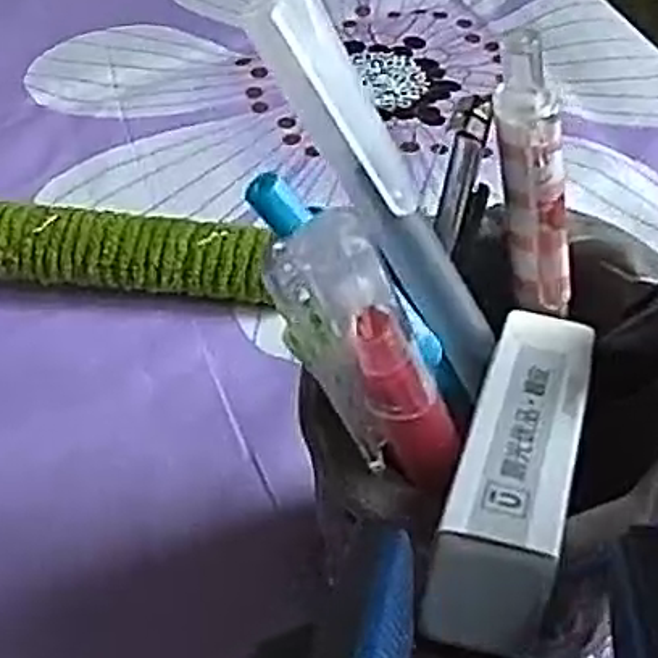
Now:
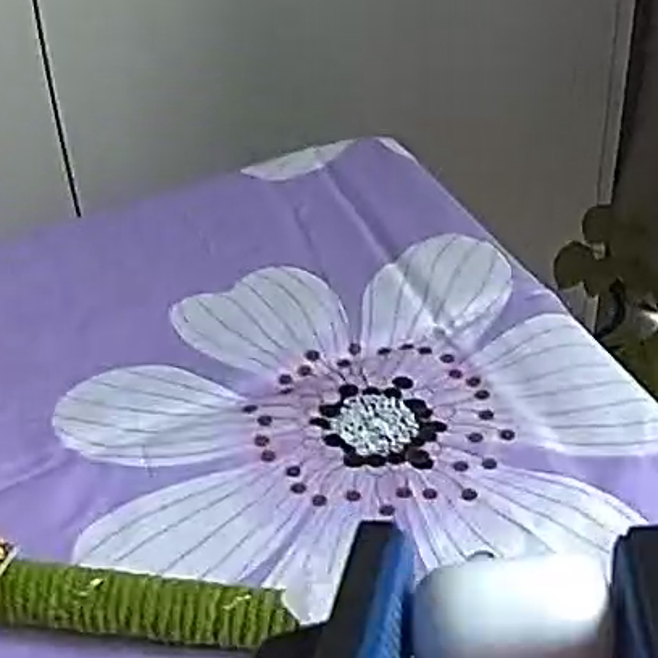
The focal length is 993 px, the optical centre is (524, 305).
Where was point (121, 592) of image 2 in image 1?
[80, 230]
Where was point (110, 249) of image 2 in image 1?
out of view
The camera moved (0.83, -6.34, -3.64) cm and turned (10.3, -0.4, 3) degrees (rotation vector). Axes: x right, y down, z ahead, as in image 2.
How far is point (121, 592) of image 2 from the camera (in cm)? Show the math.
Match in image 1: (80, 230)
Lens distortion: too large to triangulate
Depth by eye ≈ 30.2 cm
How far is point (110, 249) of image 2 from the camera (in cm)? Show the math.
Match in image 1: out of view, so can't triangulate
Depth by eye ≈ 47.8 cm
